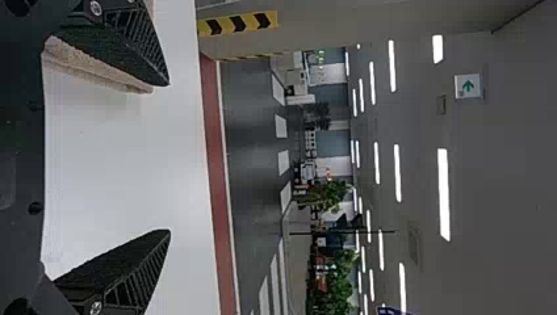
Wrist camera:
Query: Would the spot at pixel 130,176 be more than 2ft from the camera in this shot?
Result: No.
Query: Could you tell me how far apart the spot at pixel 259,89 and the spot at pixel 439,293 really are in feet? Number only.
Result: 14.4
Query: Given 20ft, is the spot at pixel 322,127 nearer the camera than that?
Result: No.
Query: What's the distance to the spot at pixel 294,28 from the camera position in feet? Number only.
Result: 7.4
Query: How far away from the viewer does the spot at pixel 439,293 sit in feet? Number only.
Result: 13.8
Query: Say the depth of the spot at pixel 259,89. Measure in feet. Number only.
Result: 17.0
